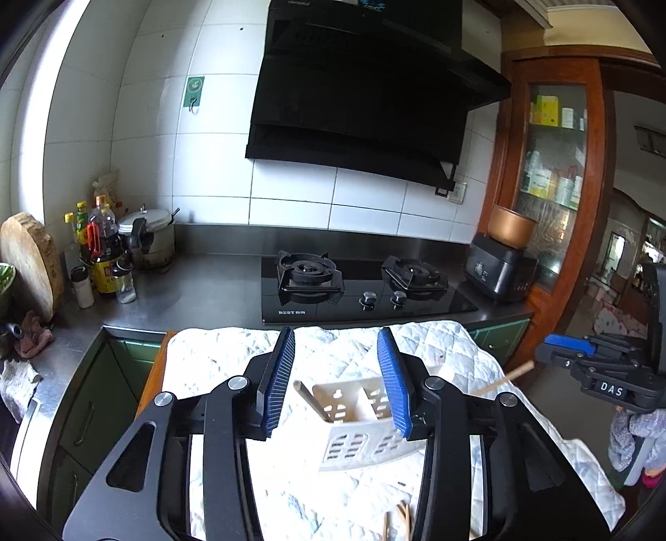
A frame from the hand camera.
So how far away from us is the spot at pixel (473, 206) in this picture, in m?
It's roughly 1.208 m from the lens.

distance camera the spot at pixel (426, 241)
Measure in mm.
Depth: 1185 mm.

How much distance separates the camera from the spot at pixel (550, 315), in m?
Around 0.819 m.

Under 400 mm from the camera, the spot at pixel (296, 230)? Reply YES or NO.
NO.

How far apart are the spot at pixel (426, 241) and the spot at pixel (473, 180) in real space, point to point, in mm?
The distance is about 428 mm.

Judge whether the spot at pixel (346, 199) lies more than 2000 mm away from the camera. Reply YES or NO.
NO.

